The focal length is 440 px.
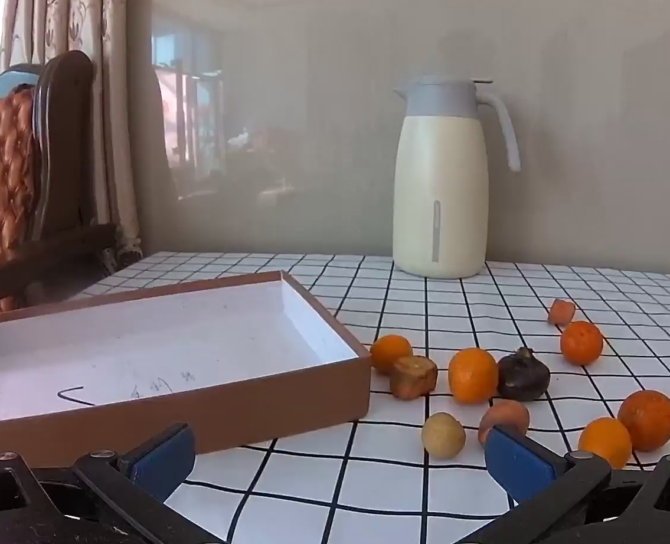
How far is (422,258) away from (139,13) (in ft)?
2.297

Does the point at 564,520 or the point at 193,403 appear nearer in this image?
the point at 564,520

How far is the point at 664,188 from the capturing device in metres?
0.589

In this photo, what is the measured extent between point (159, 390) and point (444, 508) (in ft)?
0.733

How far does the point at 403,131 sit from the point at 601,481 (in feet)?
1.793

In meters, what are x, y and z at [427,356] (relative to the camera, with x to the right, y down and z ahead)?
(0.080, 0.071, 0.369)

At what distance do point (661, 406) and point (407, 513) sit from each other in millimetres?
175

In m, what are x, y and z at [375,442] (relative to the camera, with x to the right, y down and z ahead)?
(0.025, 0.104, 0.256)

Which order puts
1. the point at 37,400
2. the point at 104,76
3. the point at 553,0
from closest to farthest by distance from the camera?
1. the point at 37,400
2. the point at 553,0
3. the point at 104,76

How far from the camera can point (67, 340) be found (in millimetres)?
381

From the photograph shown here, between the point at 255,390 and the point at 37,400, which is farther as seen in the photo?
the point at 37,400

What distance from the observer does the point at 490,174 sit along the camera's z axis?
0.653m

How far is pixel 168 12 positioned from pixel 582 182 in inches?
30.70

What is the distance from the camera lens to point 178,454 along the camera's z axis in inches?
4.38

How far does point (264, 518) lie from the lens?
19.5cm

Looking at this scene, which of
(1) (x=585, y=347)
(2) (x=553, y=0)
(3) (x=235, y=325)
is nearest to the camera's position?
(1) (x=585, y=347)

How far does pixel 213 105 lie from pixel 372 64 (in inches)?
10.90

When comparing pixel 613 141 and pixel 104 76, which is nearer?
pixel 613 141

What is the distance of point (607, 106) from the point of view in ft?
1.908

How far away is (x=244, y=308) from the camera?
443 millimetres

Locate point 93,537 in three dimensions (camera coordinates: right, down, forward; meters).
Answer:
(-0.040, 0.042, 0.054)

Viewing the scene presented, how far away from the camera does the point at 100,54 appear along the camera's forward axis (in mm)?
667

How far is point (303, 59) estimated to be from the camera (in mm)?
664
